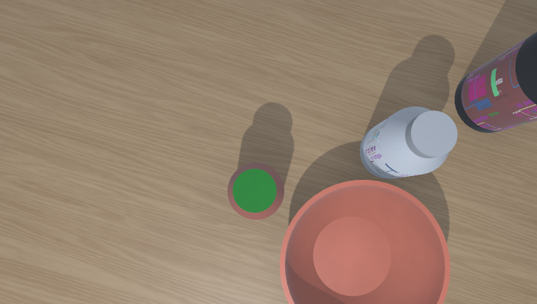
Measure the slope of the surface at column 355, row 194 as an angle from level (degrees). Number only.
65
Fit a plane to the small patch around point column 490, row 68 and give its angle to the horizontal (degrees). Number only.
90
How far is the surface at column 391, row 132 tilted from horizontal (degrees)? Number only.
63
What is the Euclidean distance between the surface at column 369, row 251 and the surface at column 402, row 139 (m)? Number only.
0.127
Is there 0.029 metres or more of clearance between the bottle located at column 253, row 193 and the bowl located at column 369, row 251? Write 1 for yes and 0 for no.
0
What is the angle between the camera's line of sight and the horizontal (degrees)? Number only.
85
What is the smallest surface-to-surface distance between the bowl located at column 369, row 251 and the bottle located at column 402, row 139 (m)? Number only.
0.009
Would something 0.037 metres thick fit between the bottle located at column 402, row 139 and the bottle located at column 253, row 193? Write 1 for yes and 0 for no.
1
